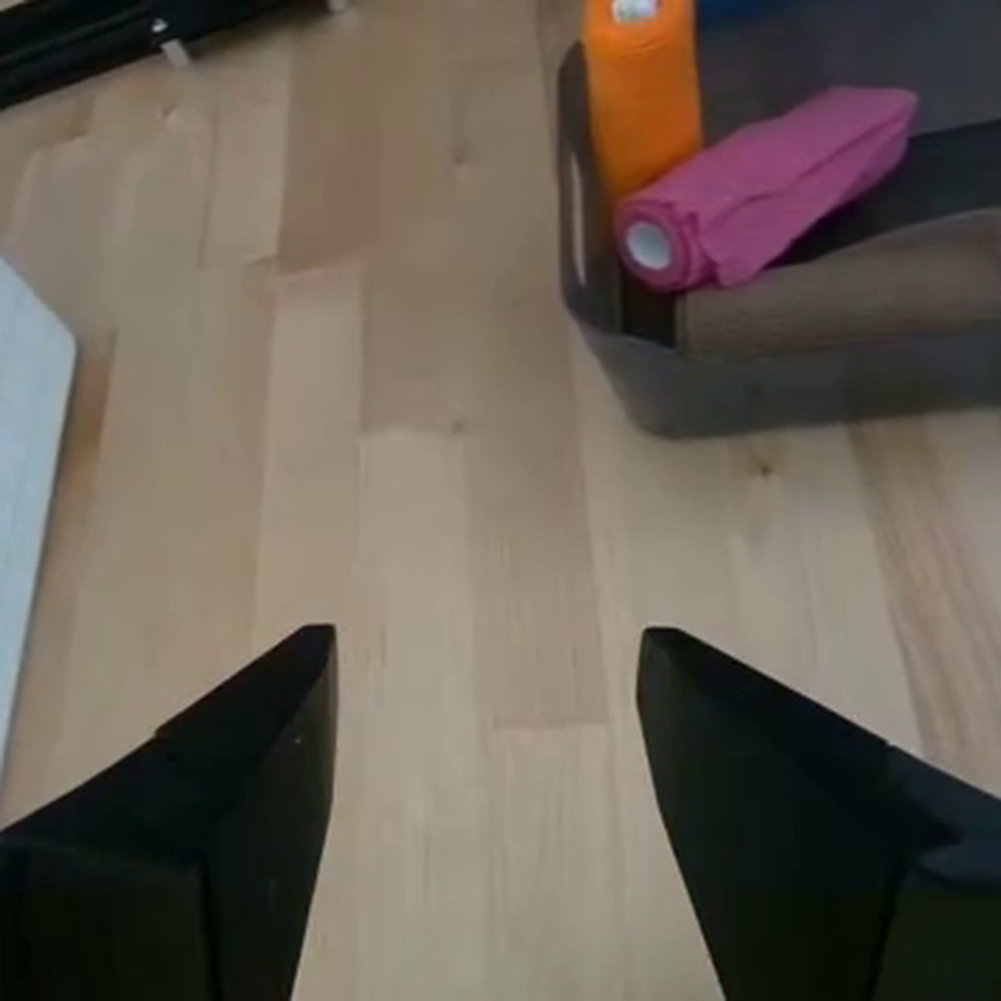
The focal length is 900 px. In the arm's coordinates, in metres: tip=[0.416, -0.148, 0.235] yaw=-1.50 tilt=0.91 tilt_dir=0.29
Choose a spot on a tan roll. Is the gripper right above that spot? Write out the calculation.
Tan roll: pixel (846, 279)
Going straight down, the gripper lands at: (618, 903)
Offset right in the image ~ 0.105 m
Offset up in the image ~ 0.183 m
Image right, in the arm's axes = (cos(yaw), sin(yaw)) = (cos(-1.50), sin(-1.50)) = (0.071, -0.997)
Image up, in the arm's axes = (-sin(yaw), cos(yaw)) = (0.997, 0.071)
Move = offset right * image right + offset up * image up = 0.105 * (0.071, -0.997) + 0.183 * (0.997, 0.071) = (0.190, -0.092) m
Goal = tip + move = (0.416, -0.148) + (0.190, -0.092) = (0.606, -0.240) m
Distance to move = sqrt(0.190**2 + (-0.092)**2) = 0.211 m
Lined up (within 0.02 m)? 0.211 >= 0.02, so no
